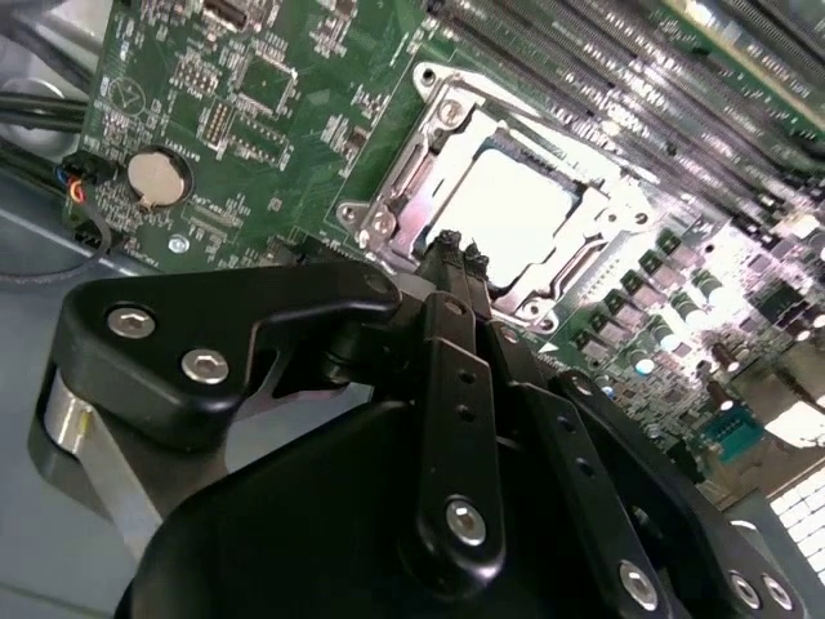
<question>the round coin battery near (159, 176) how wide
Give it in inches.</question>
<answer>I'd estimate 0.9 in.</answer>
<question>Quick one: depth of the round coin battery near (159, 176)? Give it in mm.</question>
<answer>182 mm from the camera.</answer>
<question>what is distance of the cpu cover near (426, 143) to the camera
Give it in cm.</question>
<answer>About 17.3 cm.</answer>
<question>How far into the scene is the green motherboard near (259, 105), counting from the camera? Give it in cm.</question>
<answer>It's 17.4 cm away.</answer>
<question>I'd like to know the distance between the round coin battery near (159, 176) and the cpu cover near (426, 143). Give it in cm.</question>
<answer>I get 9.6 cm.</answer>
